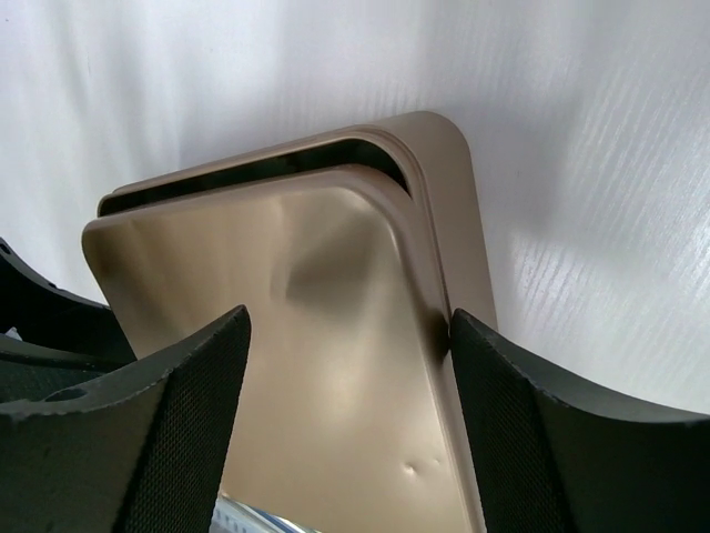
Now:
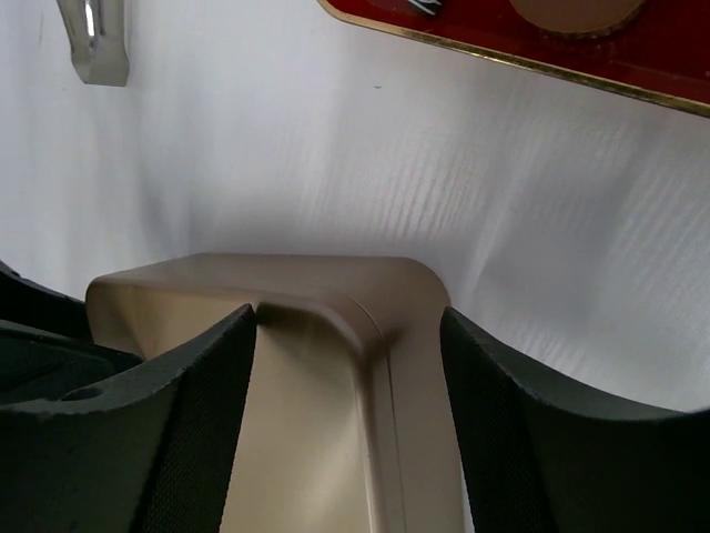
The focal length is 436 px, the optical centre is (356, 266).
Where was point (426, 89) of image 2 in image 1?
out of view
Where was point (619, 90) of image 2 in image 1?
out of view
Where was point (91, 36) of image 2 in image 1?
out of view
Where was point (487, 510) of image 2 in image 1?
on the gripper
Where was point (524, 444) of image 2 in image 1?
on the gripper
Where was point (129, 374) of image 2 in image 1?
on the gripper
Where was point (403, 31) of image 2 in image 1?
out of view
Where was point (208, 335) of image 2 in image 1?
on the gripper
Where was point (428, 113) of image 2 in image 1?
out of view
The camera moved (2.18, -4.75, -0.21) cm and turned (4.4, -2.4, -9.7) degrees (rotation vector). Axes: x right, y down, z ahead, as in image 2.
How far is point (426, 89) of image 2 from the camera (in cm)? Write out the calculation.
Same point in image 1: out of view, so can't triangulate
Depth ≈ 16.2 cm
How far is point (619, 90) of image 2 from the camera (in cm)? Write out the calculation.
Same point in image 1: out of view, so can't triangulate
Depth ≈ 12.2 cm
